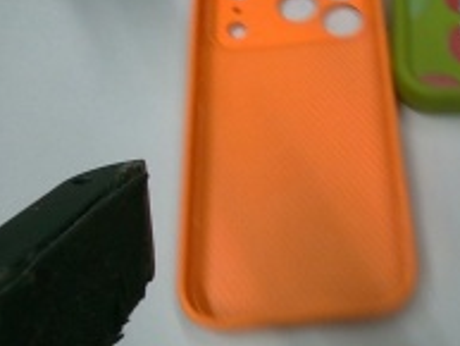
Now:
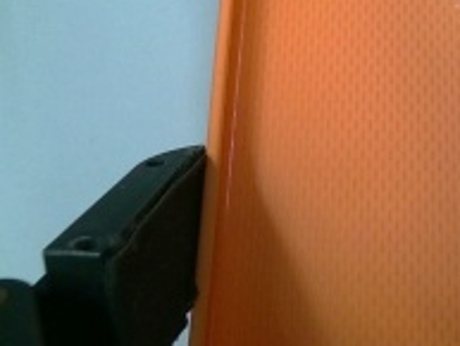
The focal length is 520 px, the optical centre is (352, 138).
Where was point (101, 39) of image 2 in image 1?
[47, 134]
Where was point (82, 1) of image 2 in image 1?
[30, 110]
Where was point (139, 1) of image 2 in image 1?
[75, 103]
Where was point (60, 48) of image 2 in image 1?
[16, 146]
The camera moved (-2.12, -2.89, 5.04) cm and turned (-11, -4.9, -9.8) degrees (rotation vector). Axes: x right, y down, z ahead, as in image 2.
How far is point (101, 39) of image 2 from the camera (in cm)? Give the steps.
Same point in image 1: (47, 134)
Lens distortion: small
Corrected for the turn = (47, 134) rotated by (11, 4.9, 9.8) degrees = (110, -12)
Parallax in y = -12 - 39 = -51 px
Pixels from centre = -12 - 138 = -150 px
Depth = (focal length * move down - pixels from centre * move ahead) / parallax = (520 * (-2.89) - (-150) * 5.04) / (-51) = (-1502.8 - (-756)) / (-51) = -746.8 / (-51) = 14.6 cm
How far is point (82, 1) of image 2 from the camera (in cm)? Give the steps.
Same point in image 1: (30, 110)
Lens distortion: small
Corrected for the turn = (30, 110) rotated by (11, 4.9, 9.8) degrees = (95, -39)
Parallax in y = -39 - 1 = -40 px
Pixels from centre = -39 - 138 = -177 px
Depth = (focal length * move down - pixels from centre * move ahead) / parallax = (520 * (-2.89) - (-177) * 5.04) / (-40) = (-1502.8 - (-892.08)) / (-40) = -610.72 / (-40) = 15.3 cm
